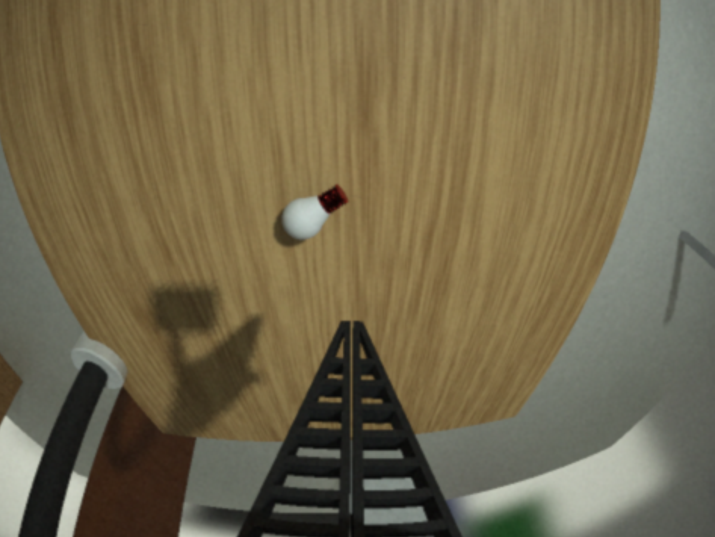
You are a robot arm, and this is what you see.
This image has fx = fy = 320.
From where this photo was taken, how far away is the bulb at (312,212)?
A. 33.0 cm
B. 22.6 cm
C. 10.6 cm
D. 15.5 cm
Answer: B
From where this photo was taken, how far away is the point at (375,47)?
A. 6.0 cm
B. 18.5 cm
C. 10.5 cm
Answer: B
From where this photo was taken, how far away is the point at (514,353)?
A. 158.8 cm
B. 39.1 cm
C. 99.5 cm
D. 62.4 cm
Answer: B
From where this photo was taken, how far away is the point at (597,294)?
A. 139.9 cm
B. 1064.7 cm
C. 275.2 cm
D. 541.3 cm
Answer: A
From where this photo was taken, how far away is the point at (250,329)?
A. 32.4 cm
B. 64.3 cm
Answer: A
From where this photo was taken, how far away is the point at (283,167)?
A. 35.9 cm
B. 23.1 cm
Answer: B
